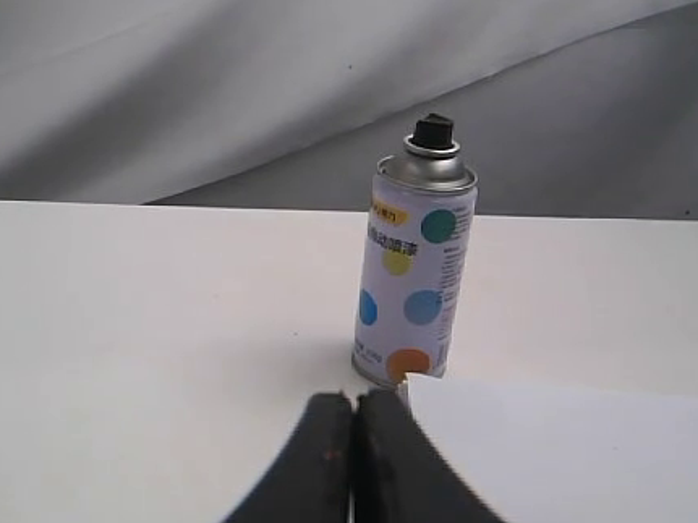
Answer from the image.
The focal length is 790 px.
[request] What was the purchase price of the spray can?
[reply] The photo cannot tell.
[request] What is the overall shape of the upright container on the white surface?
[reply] It is cylindrical.
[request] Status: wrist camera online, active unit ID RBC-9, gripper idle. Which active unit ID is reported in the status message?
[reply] The reported active unit ID is RBC-9.
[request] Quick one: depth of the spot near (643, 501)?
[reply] 40.6 centimeters
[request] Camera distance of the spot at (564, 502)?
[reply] 40.0 centimeters
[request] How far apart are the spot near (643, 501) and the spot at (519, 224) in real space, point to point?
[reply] 36.1 centimeters
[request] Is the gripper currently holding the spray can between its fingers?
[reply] No, it is not.
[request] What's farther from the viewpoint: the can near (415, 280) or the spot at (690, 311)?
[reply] The spot at (690, 311)
